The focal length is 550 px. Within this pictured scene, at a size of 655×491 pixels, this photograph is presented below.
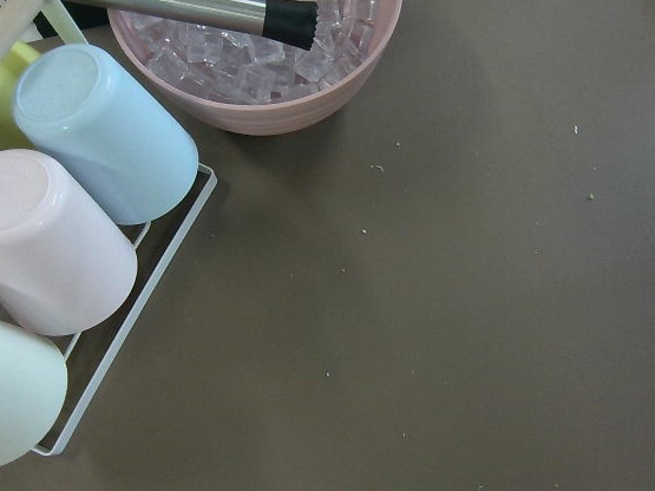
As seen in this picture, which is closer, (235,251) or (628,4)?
(235,251)

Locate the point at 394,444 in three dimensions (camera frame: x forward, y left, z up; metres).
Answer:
(0.371, -0.046, -0.136)

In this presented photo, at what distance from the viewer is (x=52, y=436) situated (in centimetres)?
37.0

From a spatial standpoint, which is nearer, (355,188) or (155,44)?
(155,44)

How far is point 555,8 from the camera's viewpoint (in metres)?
0.49

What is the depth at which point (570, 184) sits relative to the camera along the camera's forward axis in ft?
1.42

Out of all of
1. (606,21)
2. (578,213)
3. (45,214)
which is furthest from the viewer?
(606,21)

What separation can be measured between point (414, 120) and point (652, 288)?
22.3cm

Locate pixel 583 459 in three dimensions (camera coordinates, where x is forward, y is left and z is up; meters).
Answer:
(0.368, -0.175, -0.146)

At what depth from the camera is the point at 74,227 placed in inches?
10.69

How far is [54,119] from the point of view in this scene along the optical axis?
10.67 inches

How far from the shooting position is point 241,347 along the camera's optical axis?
393 mm

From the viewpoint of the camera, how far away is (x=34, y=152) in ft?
0.88

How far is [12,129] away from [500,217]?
1.104 ft

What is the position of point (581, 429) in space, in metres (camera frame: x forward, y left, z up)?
(0.374, -0.176, -0.127)

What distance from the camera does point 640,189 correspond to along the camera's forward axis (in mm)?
432

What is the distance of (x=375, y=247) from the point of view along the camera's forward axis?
41.7cm

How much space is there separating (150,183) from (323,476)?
22.0 centimetres

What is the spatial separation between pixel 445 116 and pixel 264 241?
0.595 ft

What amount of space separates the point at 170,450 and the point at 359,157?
258mm

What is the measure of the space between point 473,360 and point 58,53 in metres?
0.32

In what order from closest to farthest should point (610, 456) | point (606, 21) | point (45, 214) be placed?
point (45, 214)
point (610, 456)
point (606, 21)

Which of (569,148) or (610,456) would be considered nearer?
(610,456)
